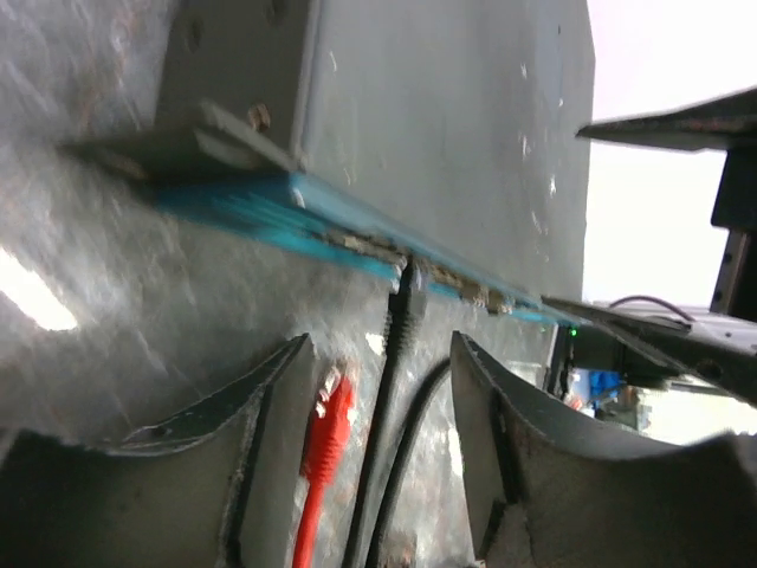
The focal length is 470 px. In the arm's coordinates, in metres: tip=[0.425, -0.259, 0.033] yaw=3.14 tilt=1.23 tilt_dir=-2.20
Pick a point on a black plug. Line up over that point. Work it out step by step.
Black plug: pixel (408, 297)
Where the gripper would land: (317, 338)
Offset right in the picture ≈ 0.010 m
Offset up in the picture ≈ 0.015 m
Picture right, in the arm's axes = (cos(yaw), sin(yaw)) = (cos(3.14), sin(3.14)) = (-1.000, 0.002)
Picture up, in the arm's axes = (-sin(yaw), cos(yaw)) = (-0.002, -1.000)
Move = offset right · picture right + offset up · picture up = 0.010 · (-1.000, 0.002) + 0.015 · (-0.002, -1.000) = (-0.010, -0.015) m
Target = tip + move = (0.425, -0.259) + (-0.010, -0.015) = (0.415, -0.274) m
Length of the move = √((-0.010)² + (-0.015)²) = 0.018 m
Lined up to begin with (within 0.02 m)? 0.018 < 0.02, so yes
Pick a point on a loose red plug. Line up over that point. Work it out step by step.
Loose red plug: pixel (332, 414)
Where the gripper would land: (317, 338)
Offset right in the picture ≈ -0.003 m
Offset up in the picture ≈ -0.025 m
Picture right, in the arm's axes = (cos(yaw), sin(yaw)) = (cos(3.14), sin(3.14)) = (-1.000, 0.002)
Picture up, in the arm's axes = (-sin(yaw), cos(yaw)) = (-0.002, -1.000)
Move = offset right · picture right + offset up · picture up = -0.003 · (-1.000, 0.002) + (-0.025) · (-0.002, -1.000) = (0.003, 0.025) m
Target = tip + move = (0.425, -0.259) + (0.003, 0.025) = (0.428, -0.234) m
Length of the move = √(0.003² + 0.025²) = 0.025 m
Lined up to begin with (within 0.02 m)? 0.025 ≥ 0.02, so no
